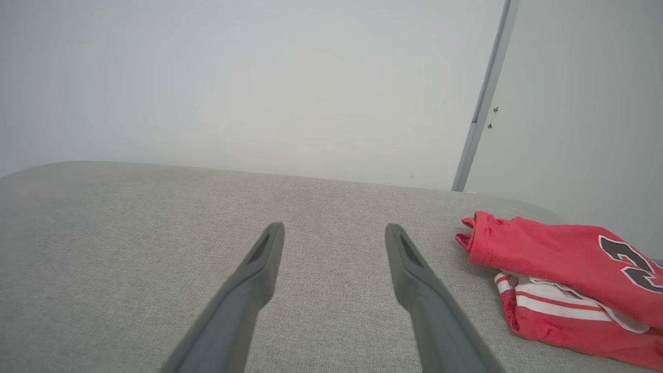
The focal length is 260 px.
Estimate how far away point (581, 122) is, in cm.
60.0
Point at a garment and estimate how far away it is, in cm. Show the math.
Position in the image: (565, 320)
Endpoints: (572, 348), (585, 297)
Size in the image = sqrt((585 - 572)^2 + (348 - 297)^2) = 53 px
Actual size: about 4.3 cm
Depth = focal length * actual size / size in the image = 260 * 4.3 / 53 = 21.1 cm
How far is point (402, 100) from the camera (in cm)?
56.0
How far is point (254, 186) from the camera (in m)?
0.420
